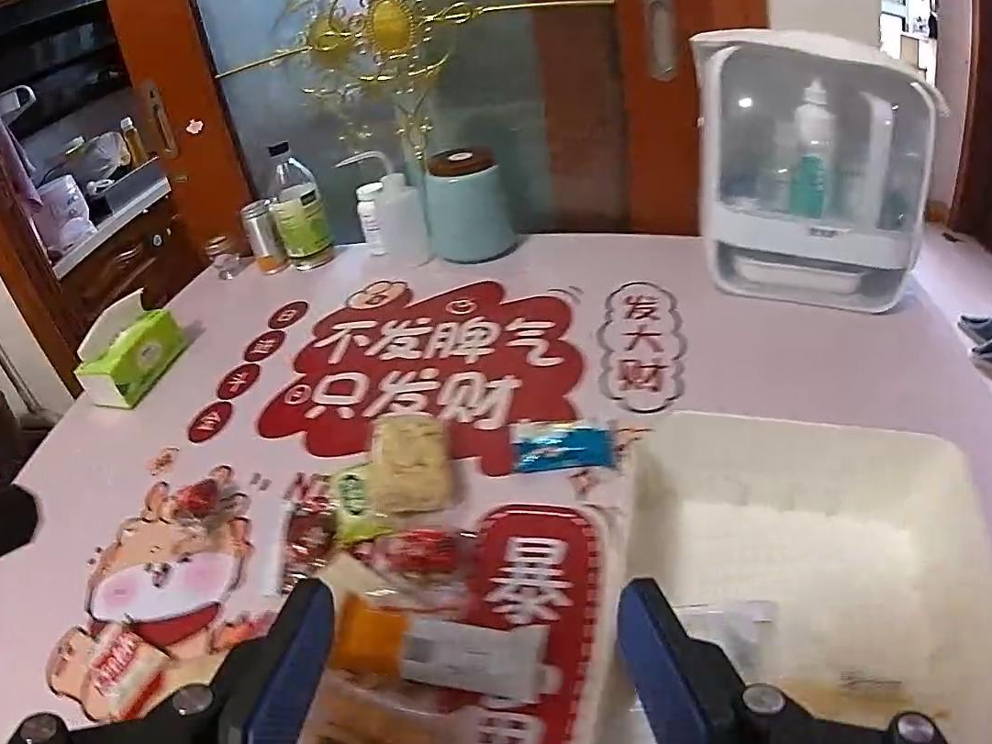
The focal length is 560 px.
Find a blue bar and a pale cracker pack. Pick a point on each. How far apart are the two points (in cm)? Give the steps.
Blue bar: pixel (560, 446), depth ≈ 43.1 cm
Pale cracker pack: pixel (414, 463), depth ≈ 42.3 cm
Offset in the image plane ≈ 11.2 cm
Depth offset = 43.1 − 42.3 = 0.8 cm
Distance = √(offset in the image plane² + depth offset²) = √(11.2² + 0.8²) = 11.2 cm
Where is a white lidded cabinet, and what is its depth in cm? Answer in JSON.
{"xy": [808, 175], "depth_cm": 45.8}
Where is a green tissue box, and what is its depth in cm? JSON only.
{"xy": [135, 354], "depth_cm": 59.7}
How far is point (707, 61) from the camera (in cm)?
42.1
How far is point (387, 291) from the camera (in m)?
0.683
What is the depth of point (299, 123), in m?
0.721
